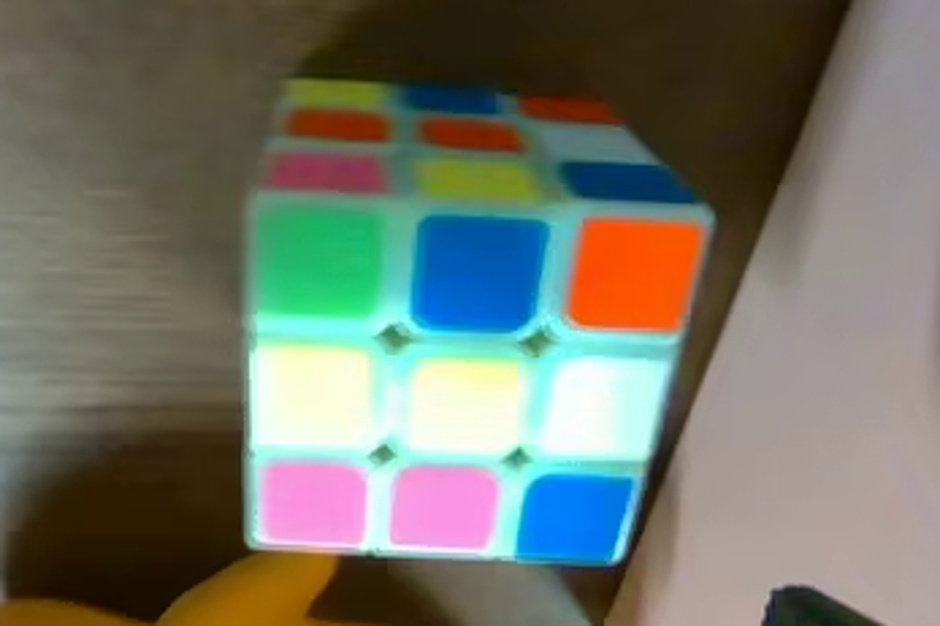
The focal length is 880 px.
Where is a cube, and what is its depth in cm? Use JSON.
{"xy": [480, 234], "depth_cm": 10.7}
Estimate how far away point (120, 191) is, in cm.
16.6
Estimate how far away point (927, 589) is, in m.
0.120
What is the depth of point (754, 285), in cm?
17.0
